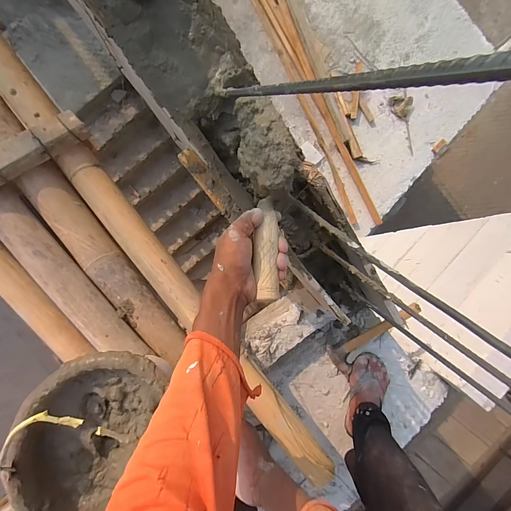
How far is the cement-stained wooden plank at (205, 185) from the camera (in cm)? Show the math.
Edges: (182, 150), (229, 208)
Actual span ≈ 14.8 cm
Apparent span = √((229 - 182)² + (208 - 150)²) = 75 px
Focal length ≈ 300 px
Depth = focal length · actual span / apparent span = 300 · 14.8 / 75 = 59.2 cm
